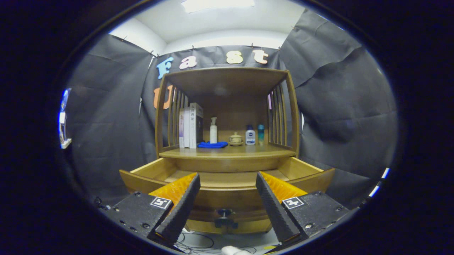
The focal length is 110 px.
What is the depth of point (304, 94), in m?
0.781
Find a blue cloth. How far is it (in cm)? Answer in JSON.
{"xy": [221, 144], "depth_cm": 61.0}
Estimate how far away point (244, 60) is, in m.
0.981
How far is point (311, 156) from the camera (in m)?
0.732
